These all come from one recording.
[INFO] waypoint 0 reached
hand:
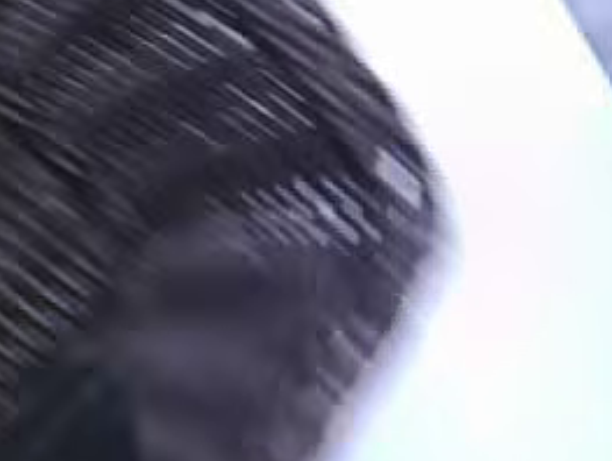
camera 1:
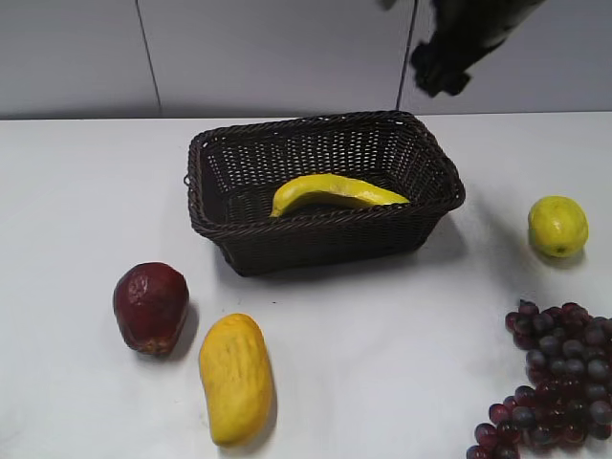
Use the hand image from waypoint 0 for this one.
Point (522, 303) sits 36.0 centimeters from the camera.
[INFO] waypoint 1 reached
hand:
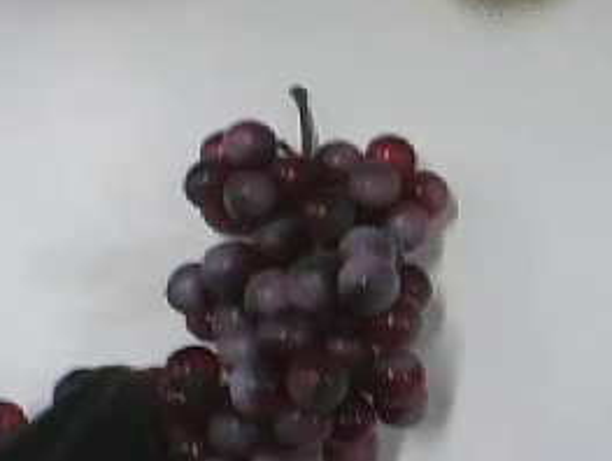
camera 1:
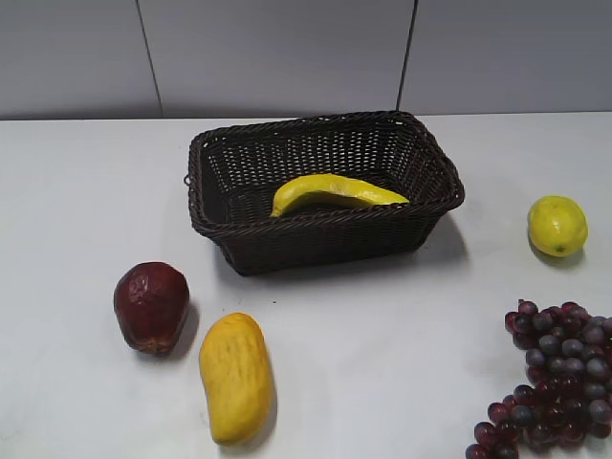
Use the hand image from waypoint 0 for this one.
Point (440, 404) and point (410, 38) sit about 11.4 centimeters from each other.
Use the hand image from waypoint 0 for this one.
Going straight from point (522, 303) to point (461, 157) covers 5.1 centimeters.
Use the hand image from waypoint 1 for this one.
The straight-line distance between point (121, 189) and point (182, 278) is 5.4 centimeters.
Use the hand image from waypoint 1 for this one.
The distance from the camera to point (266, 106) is 42.5 centimeters.
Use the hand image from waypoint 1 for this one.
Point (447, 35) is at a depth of 42.5 centimeters.
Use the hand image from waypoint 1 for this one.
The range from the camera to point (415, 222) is 38.6 centimeters.
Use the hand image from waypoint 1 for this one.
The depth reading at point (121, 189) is 42.3 centimeters.
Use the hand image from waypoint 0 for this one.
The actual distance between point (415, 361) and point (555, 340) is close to 5.2 centimeters.
